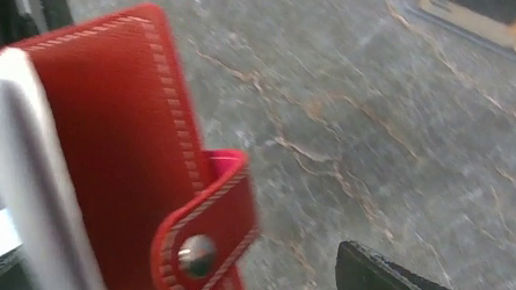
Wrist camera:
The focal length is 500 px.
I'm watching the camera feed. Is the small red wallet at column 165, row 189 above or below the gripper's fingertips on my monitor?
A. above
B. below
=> A. above
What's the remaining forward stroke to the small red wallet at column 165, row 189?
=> 0.4 inches
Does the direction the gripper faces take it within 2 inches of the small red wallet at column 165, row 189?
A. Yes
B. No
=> A. Yes
